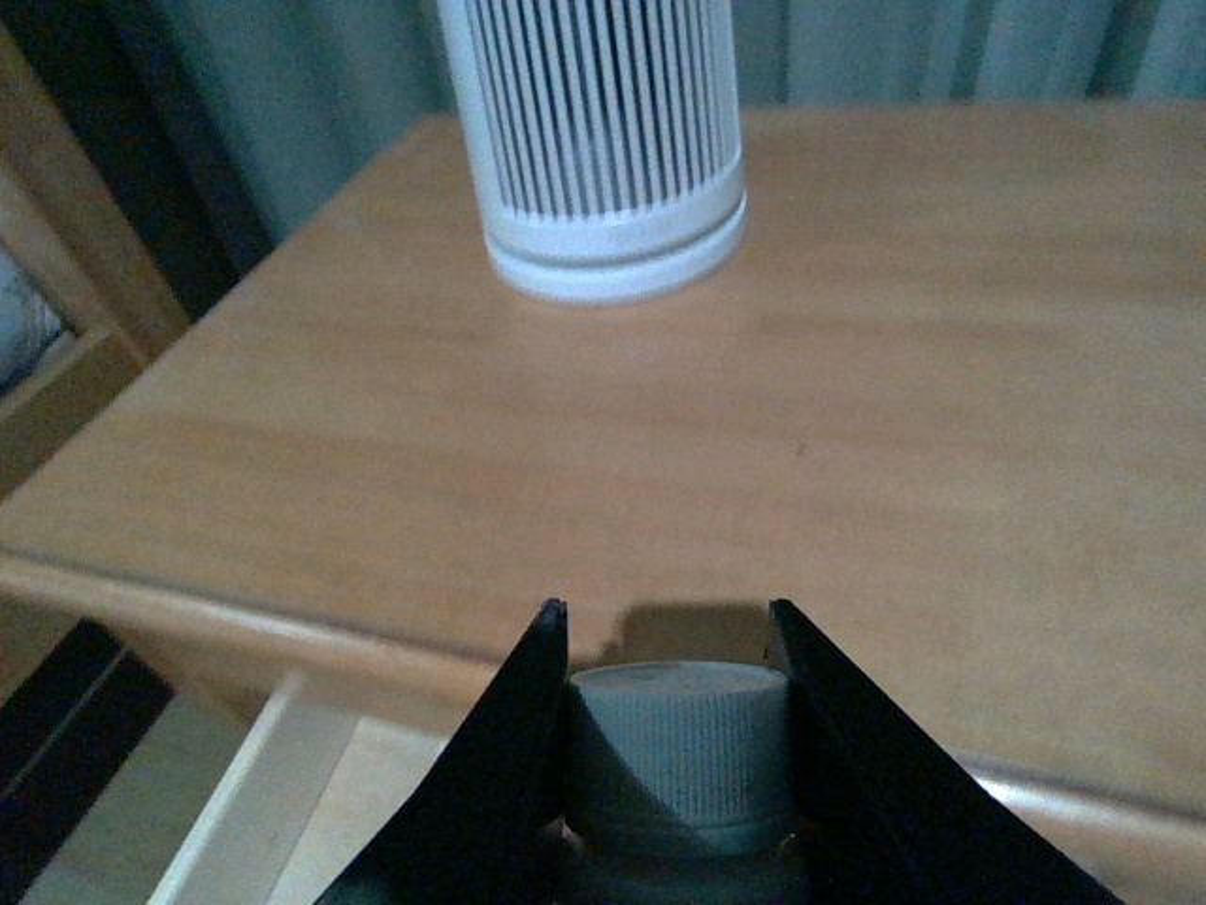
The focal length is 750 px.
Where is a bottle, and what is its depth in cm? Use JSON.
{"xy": [681, 815], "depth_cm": 7.7}
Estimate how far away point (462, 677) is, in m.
0.211
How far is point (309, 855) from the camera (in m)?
0.376
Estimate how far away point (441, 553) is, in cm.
24.3
